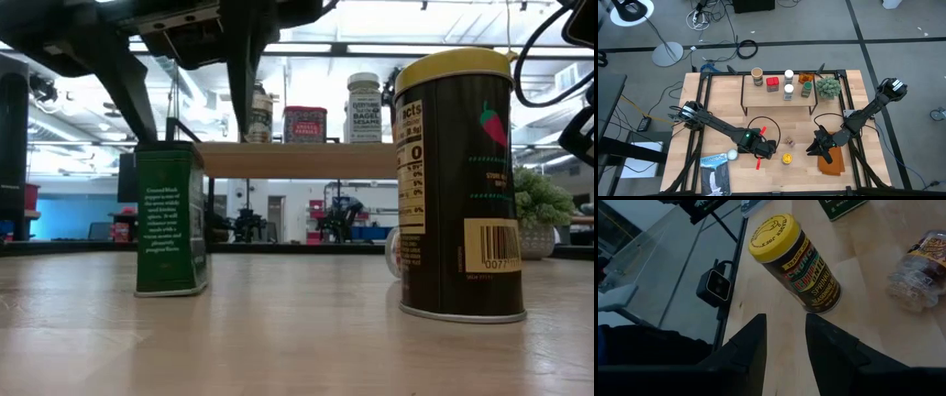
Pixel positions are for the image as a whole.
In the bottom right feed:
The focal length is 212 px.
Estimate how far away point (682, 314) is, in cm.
212.4
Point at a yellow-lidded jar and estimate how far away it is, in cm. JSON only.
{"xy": [793, 255], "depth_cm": 18.1}
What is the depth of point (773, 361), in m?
0.241
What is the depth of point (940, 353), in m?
0.156
